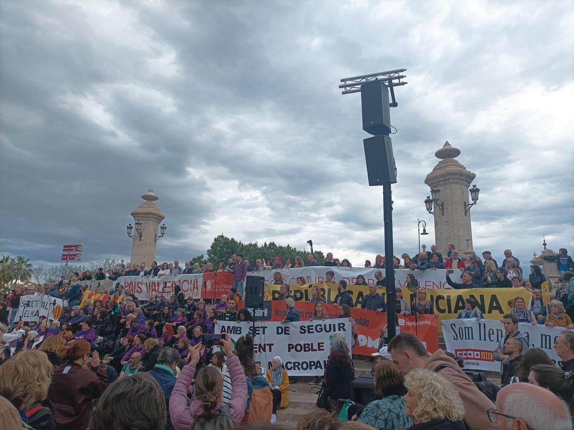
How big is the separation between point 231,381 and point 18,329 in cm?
1216

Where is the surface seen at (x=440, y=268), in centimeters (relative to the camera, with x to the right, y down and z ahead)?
(511, 178, 1298)

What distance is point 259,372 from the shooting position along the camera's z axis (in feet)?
17.3

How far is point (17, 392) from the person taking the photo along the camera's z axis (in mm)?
2791

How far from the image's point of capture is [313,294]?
11.6m

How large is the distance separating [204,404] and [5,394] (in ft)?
4.53

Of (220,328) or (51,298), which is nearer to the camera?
(220,328)

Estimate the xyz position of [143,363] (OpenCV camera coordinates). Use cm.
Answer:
(-245, 253, 664)

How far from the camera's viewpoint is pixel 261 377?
5121 mm

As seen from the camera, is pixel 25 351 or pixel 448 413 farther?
pixel 25 351

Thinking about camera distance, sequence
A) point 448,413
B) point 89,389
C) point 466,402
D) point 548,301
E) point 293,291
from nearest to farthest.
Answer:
point 448,413 < point 466,402 < point 89,389 < point 548,301 < point 293,291

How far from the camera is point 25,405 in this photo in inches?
111

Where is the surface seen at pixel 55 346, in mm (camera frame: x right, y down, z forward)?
(-2916, 1656, 4906)

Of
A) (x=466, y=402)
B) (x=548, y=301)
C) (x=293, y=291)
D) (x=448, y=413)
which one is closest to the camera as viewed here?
(x=448, y=413)

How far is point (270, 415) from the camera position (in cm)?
502

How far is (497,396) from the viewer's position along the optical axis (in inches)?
82.8

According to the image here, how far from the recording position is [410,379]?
2.51m

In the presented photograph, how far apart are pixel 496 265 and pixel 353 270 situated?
452 centimetres

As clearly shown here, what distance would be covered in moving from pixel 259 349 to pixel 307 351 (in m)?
1.18

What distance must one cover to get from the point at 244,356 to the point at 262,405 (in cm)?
64

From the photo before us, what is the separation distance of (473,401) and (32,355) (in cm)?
331

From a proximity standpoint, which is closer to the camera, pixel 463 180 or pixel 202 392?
pixel 202 392

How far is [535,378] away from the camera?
9.20 feet
